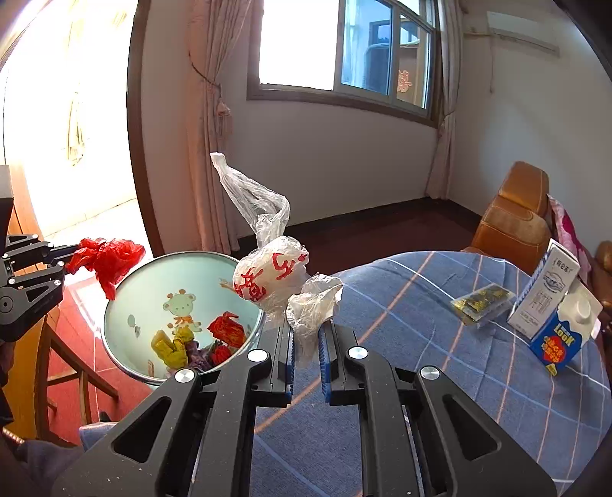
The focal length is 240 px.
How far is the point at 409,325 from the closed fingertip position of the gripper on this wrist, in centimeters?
16.2

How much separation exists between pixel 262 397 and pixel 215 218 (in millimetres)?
1050

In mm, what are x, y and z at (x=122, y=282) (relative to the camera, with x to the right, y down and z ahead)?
(-258, 45, 265)

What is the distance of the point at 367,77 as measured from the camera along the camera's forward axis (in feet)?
4.215

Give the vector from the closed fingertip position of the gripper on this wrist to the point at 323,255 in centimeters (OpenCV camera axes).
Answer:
(13.0, -0.8, 132.9)

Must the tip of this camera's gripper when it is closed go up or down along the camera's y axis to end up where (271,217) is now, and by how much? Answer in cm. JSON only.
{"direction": "up", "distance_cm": 6.2}

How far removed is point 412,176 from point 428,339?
210.5cm

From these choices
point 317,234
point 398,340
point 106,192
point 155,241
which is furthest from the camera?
point 106,192

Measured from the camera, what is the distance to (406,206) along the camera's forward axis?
6.841 feet

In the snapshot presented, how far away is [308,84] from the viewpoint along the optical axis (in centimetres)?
110.8

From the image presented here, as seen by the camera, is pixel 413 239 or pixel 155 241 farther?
pixel 413 239

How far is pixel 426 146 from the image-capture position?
1855mm

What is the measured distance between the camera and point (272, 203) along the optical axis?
0.179m

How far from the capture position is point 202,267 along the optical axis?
348 millimetres

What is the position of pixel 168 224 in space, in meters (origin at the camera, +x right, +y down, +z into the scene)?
(-0.660, -0.132, 1.024)

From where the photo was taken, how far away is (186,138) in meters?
0.857

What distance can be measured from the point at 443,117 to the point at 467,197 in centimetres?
88.1

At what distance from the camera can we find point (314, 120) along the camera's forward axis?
3.912 ft

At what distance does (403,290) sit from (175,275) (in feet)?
1.111

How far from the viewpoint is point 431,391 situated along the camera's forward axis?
54 millimetres

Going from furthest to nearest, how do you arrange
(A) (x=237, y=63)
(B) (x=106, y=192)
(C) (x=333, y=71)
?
(B) (x=106, y=192), (C) (x=333, y=71), (A) (x=237, y=63)

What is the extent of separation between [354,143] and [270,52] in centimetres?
80.6

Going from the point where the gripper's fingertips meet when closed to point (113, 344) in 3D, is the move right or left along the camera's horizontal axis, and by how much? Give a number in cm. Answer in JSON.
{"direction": "left", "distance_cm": 22.2}

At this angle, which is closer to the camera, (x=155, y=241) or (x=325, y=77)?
(x=155, y=241)

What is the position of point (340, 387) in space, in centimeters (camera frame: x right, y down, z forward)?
(1.2, 4.4, 6.6)

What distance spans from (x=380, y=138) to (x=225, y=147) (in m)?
1.150

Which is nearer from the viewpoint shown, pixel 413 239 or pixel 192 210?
pixel 192 210
